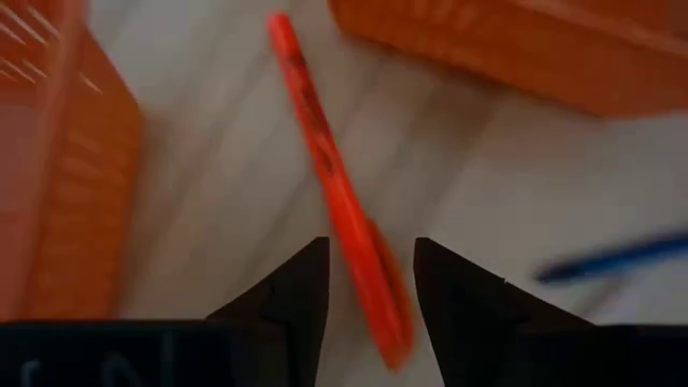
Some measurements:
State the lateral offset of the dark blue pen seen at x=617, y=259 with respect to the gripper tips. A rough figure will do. Should be 10 cm to the right.
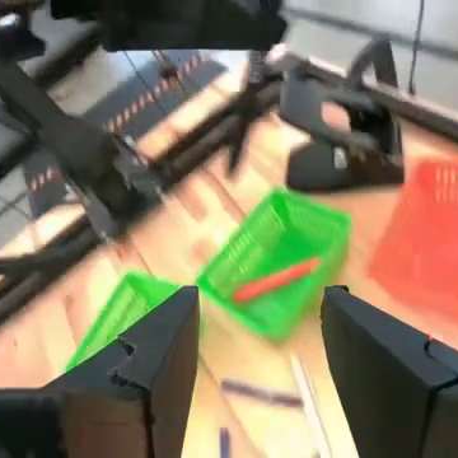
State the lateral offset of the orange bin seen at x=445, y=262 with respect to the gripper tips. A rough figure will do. Should be 21 cm to the right.
